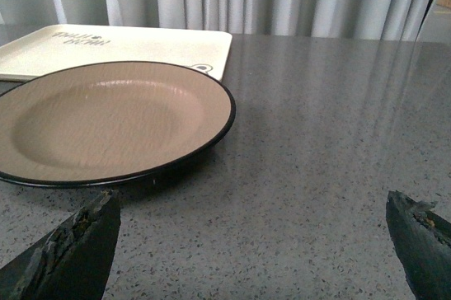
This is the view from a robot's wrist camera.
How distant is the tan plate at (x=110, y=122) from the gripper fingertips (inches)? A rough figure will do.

10

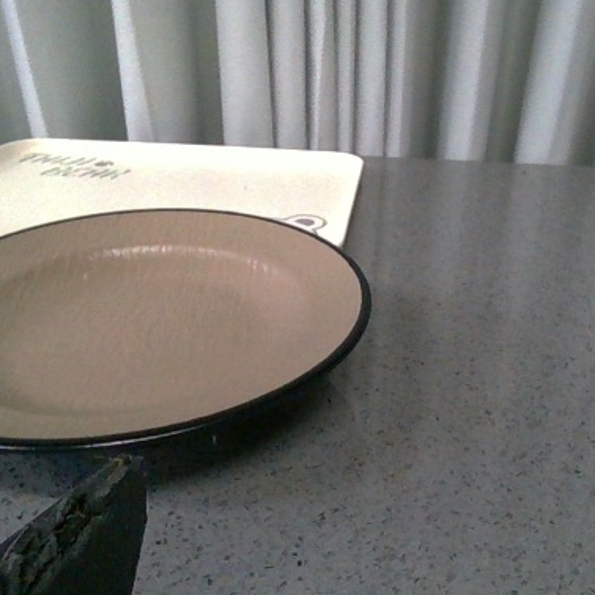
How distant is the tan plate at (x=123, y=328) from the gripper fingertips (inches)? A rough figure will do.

10

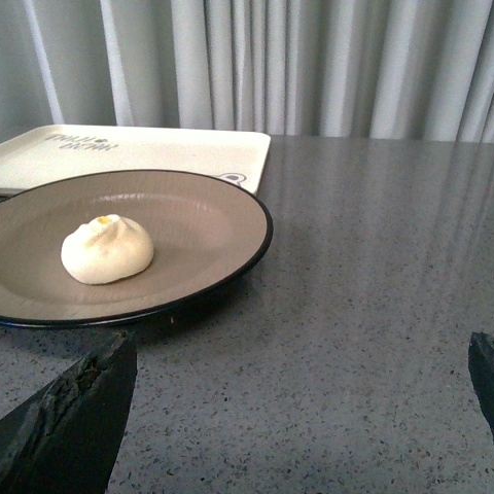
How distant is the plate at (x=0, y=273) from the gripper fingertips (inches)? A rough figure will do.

9

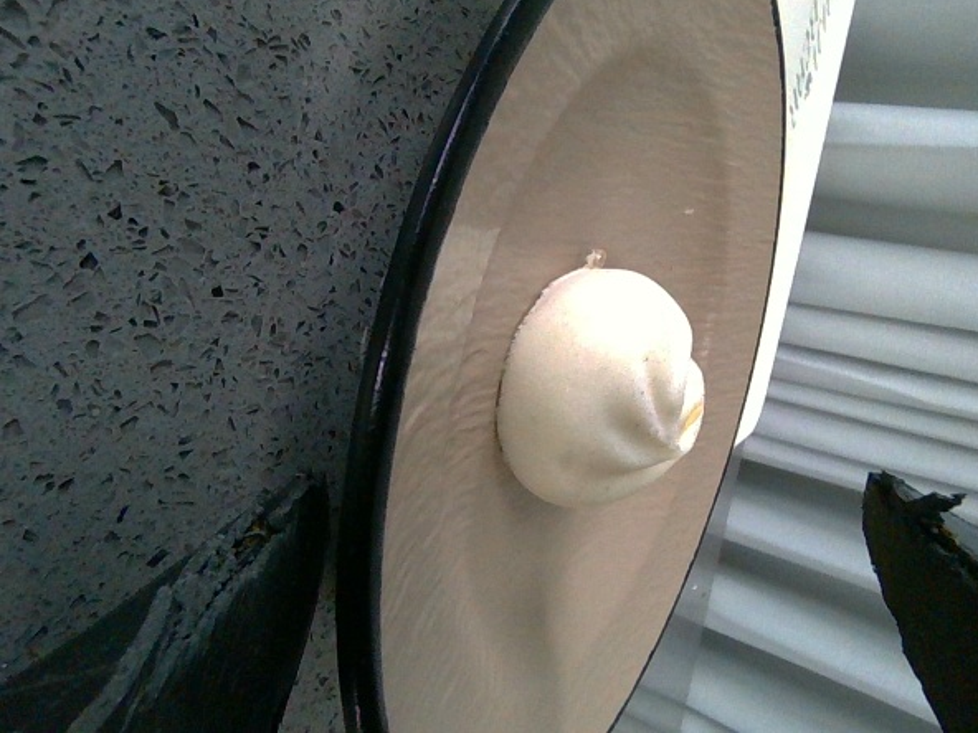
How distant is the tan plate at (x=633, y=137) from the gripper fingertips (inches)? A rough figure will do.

4

